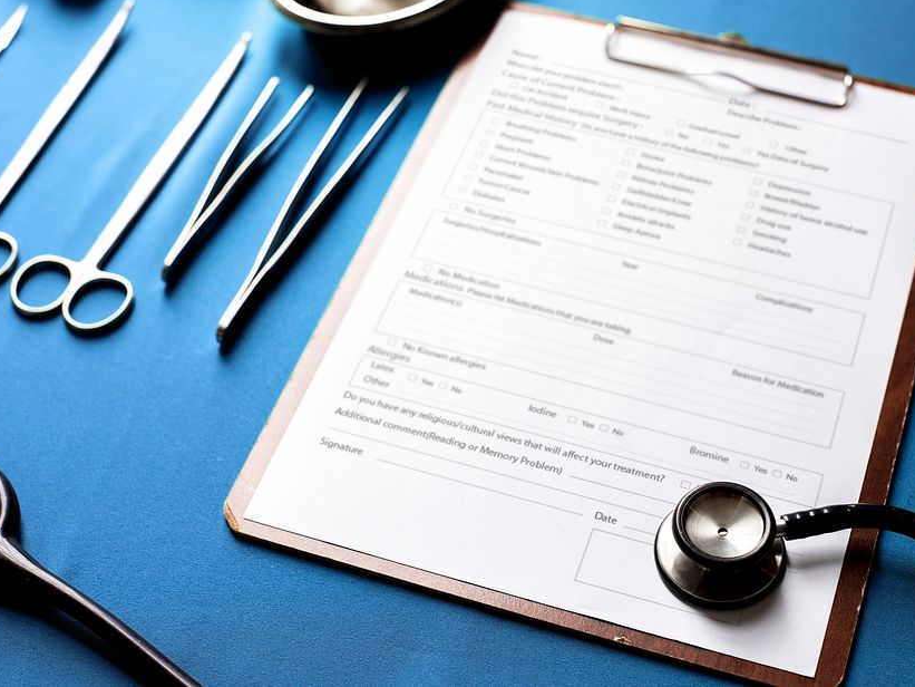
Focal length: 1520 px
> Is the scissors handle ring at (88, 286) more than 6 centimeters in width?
No.
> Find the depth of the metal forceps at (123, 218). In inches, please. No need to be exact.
I'd estimate 25 inches.
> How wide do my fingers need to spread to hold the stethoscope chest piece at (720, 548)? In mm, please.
The stethoscope chest piece at (720, 548): about 45 millimeters.
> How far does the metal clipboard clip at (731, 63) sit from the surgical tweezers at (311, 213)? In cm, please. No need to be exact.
20 centimeters
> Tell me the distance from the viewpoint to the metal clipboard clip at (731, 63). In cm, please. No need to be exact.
That's 69 centimeters.
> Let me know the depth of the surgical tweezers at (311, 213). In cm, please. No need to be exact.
The camera is 64 centimeters from the surgical tweezers at (311, 213).
